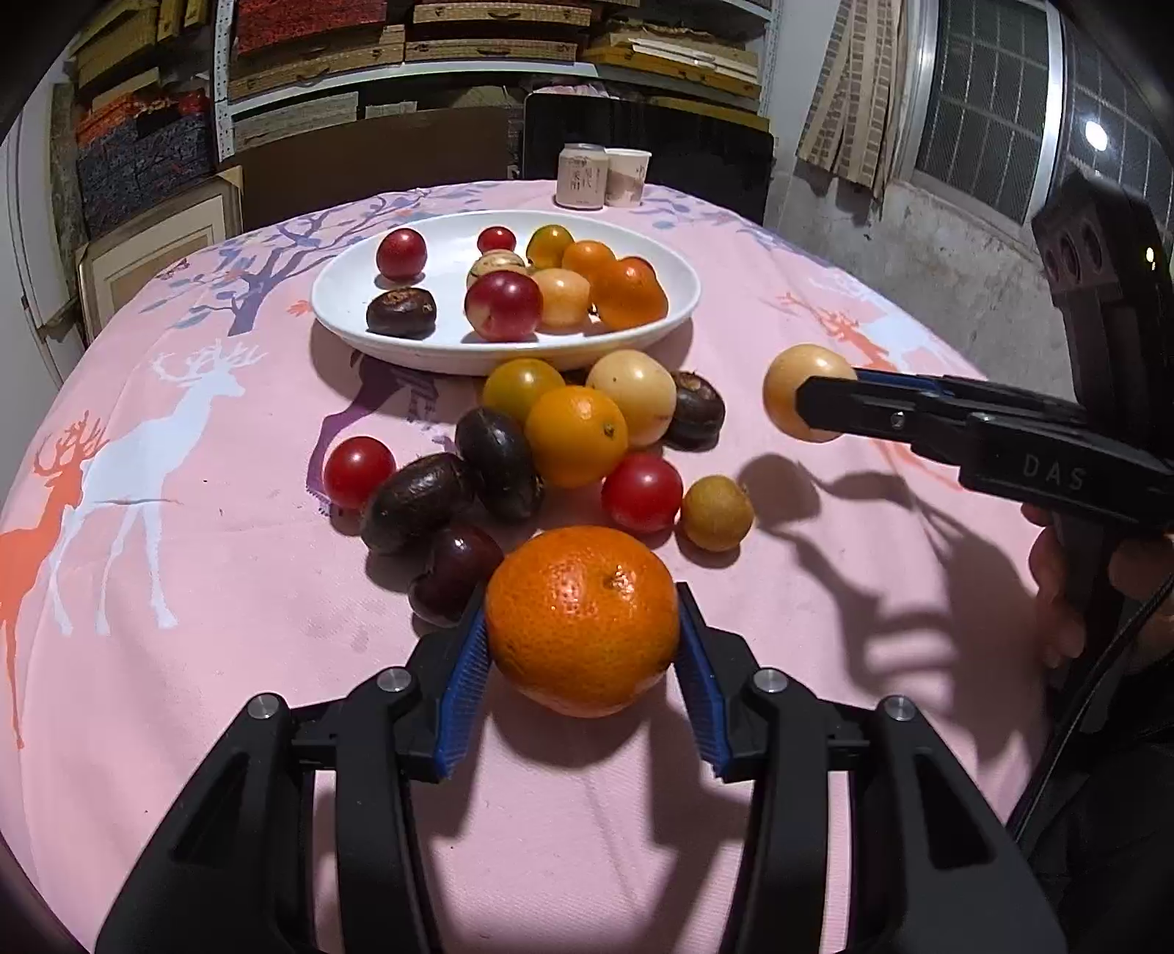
Would denying that the big orange @ x=580, y=607 is to the left of the dark brown wrinkled fruit @ x=401, y=312 be a mistake?
No.
If the dark brown wrinkled fruit @ x=401, y=312 and the big orange @ x=580, y=607 were swept leftward together in the camera's view, which of the dark brown wrinkled fruit @ x=401, y=312 or the big orange @ x=580, y=607 would be at the back, liable to be bumped from behind?
The big orange.
Which direction should the big orange @ x=580, y=607 be pushed, away from the camera or toward the camera, so it ends up the same distance from the lens as the dark brown wrinkled fruit @ x=401, y=312?
Away from the camera.
Moving your eyes downward from the top of the picture, which do you hit first: the big orange @ x=580, y=607 or the dark brown wrinkled fruit @ x=401, y=312?
The dark brown wrinkled fruit.
Would the big orange @ x=580, y=607 need a longer hook than the dark brown wrinkled fruit @ x=401, y=312 to pull it in to the camera?
No.
